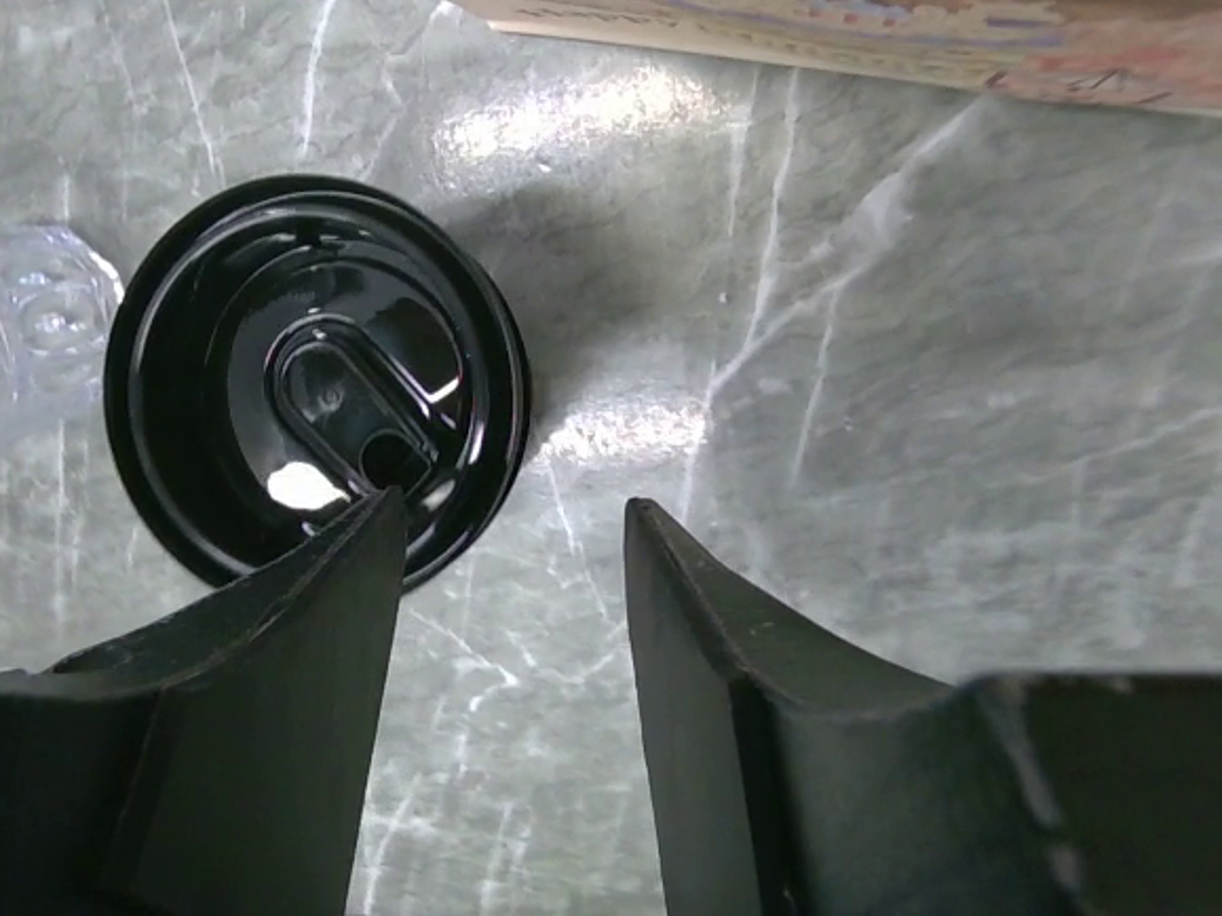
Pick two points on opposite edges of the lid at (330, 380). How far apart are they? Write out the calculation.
Real size ≈ 8.9 cm
Opposite edges: (106, 376), (528, 385)
Size in pixels = sqrt((528 - 106)^2 + (385 - 376)^2) = 422 px
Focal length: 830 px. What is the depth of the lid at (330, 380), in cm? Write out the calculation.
Distance = focal length * real size / size in pixels = 830 * 8.9 / 422 = 17.5 cm
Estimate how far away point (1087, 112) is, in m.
0.20
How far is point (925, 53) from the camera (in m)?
0.16
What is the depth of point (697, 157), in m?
0.23
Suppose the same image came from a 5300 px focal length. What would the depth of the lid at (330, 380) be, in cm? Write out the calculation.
Distance = focal length * real size / size in pixels = 5300 * 8.9 / 422 = 111.8 cm
